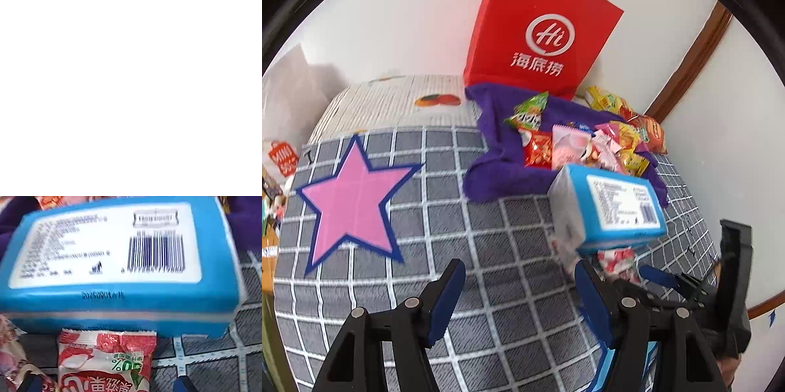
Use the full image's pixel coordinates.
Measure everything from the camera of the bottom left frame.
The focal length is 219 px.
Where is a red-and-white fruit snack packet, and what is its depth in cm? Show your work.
Position in the image: (105, 385)
Edge pixels: (57, 381), (149, 387)
Apparent size = sqrt((149 - 57)**2 + (387 - 381)**2) = 92 px
Real size ~ 5.7 cm
Depth = focal length * real size / apparent size = 219 * 5.7 / 92 = 13.6 cm
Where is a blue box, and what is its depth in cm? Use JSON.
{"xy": [117, 265], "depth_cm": 11.3}
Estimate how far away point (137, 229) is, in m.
0.119
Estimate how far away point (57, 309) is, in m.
0.128
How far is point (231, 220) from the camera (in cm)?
13.9
